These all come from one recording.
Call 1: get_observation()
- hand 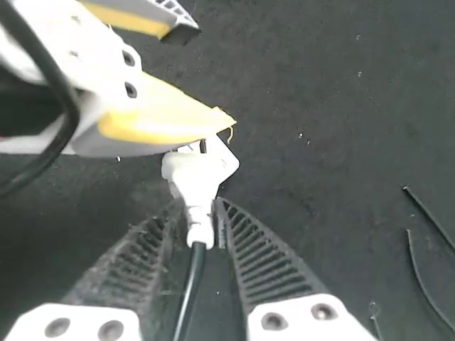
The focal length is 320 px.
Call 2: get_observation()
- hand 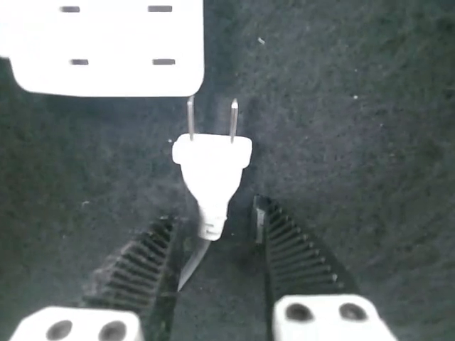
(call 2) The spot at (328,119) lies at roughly 106 mm from the camera.
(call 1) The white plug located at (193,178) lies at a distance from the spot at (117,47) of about 60 mm.
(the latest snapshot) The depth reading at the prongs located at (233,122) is 105 mm.
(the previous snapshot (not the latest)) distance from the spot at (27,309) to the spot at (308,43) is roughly 284 mm
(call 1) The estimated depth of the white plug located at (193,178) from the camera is 132 mm.
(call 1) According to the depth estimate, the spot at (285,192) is 248 mm from the camera.
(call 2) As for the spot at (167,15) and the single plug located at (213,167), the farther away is the single plug located at (213,167).
